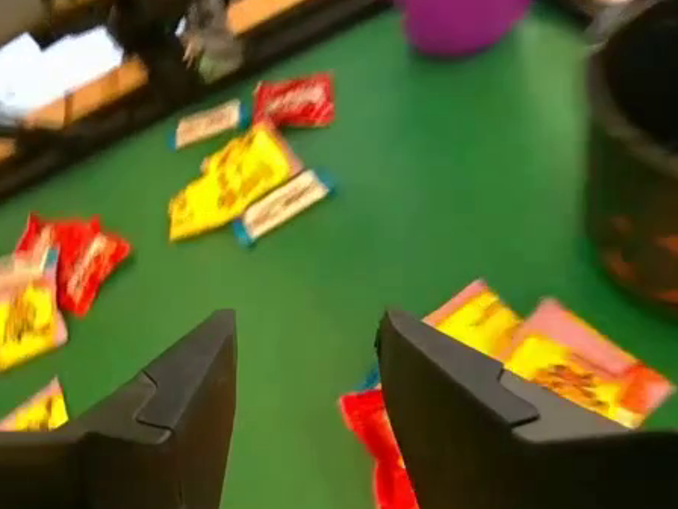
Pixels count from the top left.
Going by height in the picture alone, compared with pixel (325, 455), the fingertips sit higher.
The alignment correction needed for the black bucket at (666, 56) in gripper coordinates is 8.5 inches right and 2.3 inches up.
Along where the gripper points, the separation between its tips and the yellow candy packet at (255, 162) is 14.5 inches.
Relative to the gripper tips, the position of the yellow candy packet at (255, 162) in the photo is higher.
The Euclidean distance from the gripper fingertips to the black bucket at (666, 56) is 11.9 inches.
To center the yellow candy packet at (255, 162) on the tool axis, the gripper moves 0.9 inches left and 1.4 inches down.
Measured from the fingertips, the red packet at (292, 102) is 16.6 inches away.
